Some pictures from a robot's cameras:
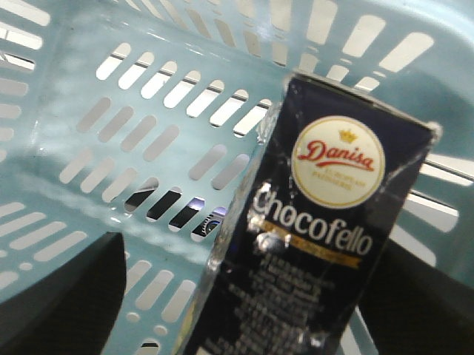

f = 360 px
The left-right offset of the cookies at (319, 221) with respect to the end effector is 0.020 m to the right.
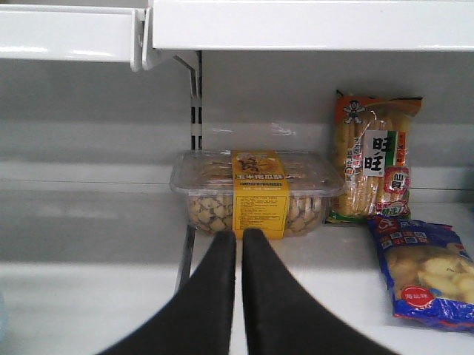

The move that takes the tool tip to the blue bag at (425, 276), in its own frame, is 0.206 m to the right, 0.184 m down and 0.227 m forward.
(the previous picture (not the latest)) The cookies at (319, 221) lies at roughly 0.093 m from the camera.
